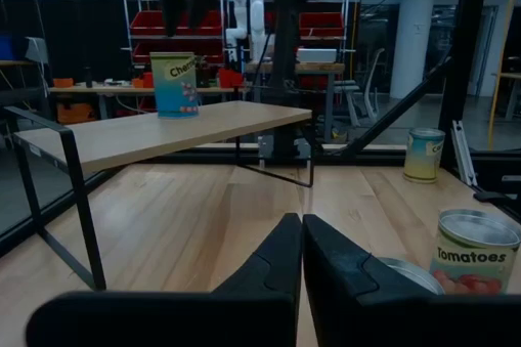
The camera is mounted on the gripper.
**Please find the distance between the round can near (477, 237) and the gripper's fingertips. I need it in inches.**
Distance from the fingertips to the round can near (477, 237): 10.0 inches.

